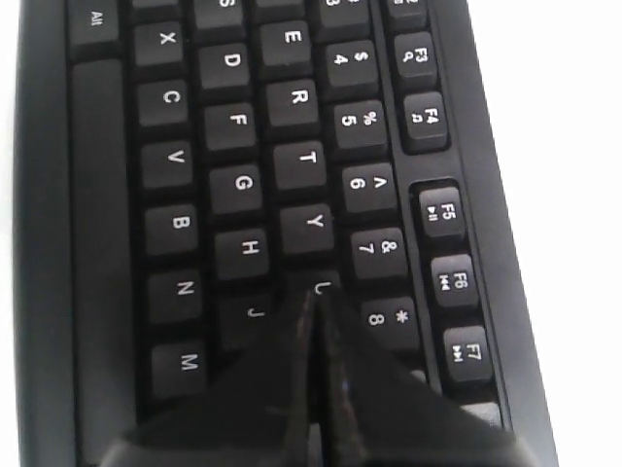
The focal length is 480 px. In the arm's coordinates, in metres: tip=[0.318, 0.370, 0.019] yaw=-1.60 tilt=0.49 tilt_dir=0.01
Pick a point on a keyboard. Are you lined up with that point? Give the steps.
Keyboard: at (227, 155)
Going straight down, the gripper lands at: (315, 341)
Error right in the picture ≈ -0.027 m
Error up in the picture ≈ 0.054 m
Picture right, in the arm's axes = (cos(yaw), sin(yaw)) = (cos(-1.60), sin(-1.60)) = (-0.029, -1.000)
Picture up, in the arm's axes = (-sin(yaw), cos(yaw)) = (1.000, -0.029)
Move = error right × picture right + error up × picture up = -0.027 × (-0.029, -1.000) + 0.054 × (1.000, -0.029) = (0.055, 0.025) m
Goal = tip + move = (0.318, 0.370) + (0.055, 0.025) = (0.373, 0.395) m
Length of the move = √(0.055² + 0.025²) = 0.060 m
Lined up (within 0.02 m)? 0.060 ≥ 0.02, so no
